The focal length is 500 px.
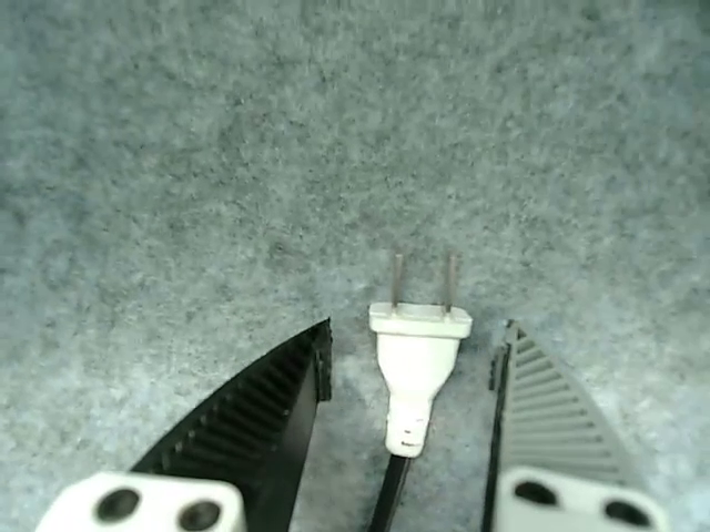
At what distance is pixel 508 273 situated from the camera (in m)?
0.124

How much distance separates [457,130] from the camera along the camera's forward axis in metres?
0.117

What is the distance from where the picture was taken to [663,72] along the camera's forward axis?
0.374ft

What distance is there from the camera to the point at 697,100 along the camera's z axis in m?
0.115

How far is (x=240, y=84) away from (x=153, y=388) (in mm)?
80

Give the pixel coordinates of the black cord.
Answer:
[392, 492]

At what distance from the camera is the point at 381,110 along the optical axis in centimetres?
11.7

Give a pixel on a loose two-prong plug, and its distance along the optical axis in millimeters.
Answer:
(419,360), 120 millimeters

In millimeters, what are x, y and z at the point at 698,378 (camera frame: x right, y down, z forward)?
(88, 29, 128)

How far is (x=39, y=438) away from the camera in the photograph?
135mm

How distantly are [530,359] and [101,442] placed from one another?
4.42 inches

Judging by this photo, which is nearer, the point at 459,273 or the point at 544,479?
the point at 544,479

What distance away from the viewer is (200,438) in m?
0.089

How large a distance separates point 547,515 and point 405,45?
9.7cm

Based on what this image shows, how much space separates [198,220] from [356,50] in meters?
0.055

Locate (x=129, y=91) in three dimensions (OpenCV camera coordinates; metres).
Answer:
(-0.052, -0.041, 0.117)

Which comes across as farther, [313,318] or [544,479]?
[313,318]

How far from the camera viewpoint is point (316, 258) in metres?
0.124

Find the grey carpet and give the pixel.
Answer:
(332, 133)

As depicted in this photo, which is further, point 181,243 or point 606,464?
point 181,243
